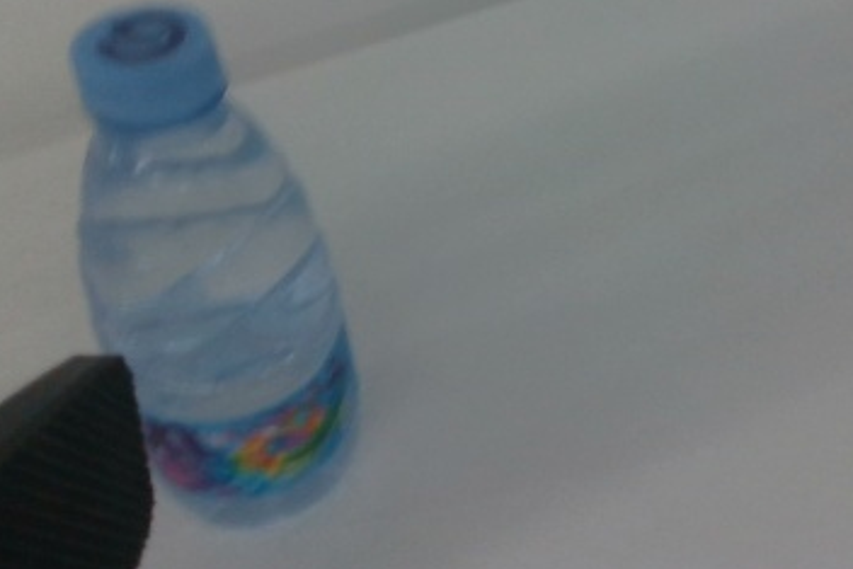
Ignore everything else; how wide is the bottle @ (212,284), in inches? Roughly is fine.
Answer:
2 in
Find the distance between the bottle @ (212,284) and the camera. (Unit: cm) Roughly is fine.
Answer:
27 cm
